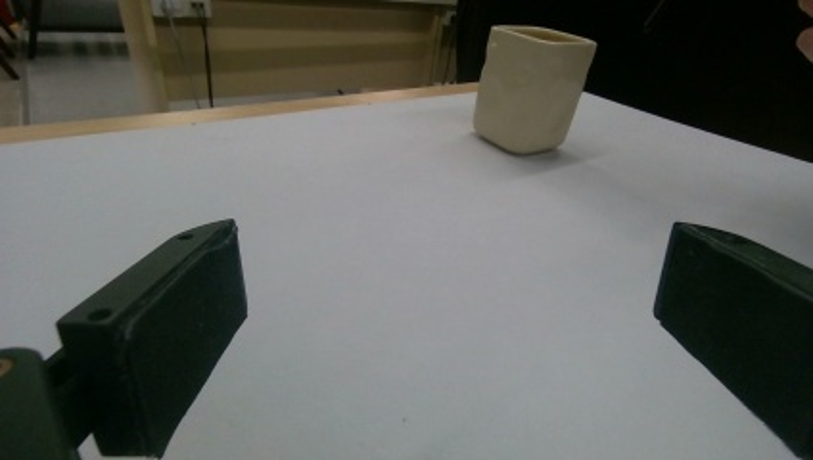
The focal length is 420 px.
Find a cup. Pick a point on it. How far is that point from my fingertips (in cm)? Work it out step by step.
Where the fingertips would meet: pixel (443, 237), depth ≈ 11.2 cm
Cup: pixel (537, 58), depth ≈ 36.4 cm
Forward = object depth - fingertip depth = 36.4 - 11.2 = 25.2 cm
Right of the fingertips ≈ 10.5 cm
Down from the fingertips ≈ -15.3 cm
Distance = sqrt(forward^2 + right^2 + down^2) = sqrt(25.2^2 + 10.5^2 + (-15.3)^2) = 31.3 cm
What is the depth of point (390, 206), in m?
0.309
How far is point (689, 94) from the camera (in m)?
0.895
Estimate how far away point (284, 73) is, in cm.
162.5
